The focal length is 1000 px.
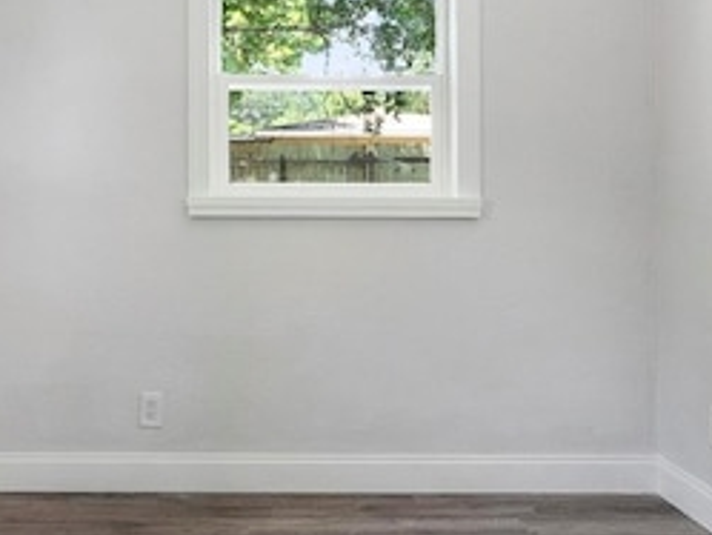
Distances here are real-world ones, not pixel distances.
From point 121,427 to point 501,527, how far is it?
1.42m

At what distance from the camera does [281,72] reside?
149 inches

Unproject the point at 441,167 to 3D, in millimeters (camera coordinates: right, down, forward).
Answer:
(312, -375, 3854)

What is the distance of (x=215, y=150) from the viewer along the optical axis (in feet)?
12.3

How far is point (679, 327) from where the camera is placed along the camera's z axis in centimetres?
368

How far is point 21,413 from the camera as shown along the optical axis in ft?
11.9

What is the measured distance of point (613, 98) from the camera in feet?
12.6

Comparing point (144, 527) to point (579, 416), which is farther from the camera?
point (579, 416)

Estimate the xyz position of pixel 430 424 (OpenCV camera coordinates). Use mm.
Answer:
(269, 594, 3795)

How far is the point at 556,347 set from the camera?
384 cm

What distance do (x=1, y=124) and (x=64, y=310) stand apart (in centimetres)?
72

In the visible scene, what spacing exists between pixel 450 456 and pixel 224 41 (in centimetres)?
178

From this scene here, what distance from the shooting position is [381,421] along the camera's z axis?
12.4ft

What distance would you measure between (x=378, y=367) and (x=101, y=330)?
1.05 metres

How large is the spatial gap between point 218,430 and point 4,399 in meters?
0.81

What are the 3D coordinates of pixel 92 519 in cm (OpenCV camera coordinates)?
(-91, 87, 335)

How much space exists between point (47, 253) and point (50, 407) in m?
0.58

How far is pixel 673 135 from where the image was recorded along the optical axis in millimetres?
3719

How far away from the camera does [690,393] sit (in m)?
3.60

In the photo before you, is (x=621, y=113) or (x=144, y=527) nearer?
(x=144, y=527)
